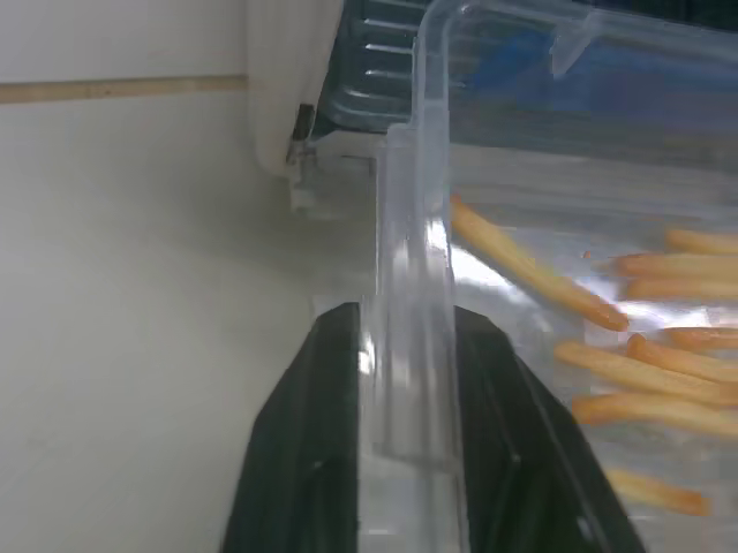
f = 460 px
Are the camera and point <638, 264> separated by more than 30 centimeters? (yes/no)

no

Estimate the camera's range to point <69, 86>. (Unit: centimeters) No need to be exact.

20 centimeters

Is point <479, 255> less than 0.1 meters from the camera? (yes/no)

no

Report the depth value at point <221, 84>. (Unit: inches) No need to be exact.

8 inches

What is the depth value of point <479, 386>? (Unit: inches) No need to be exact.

3 inches

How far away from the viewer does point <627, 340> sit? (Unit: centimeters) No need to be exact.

14 centimeters

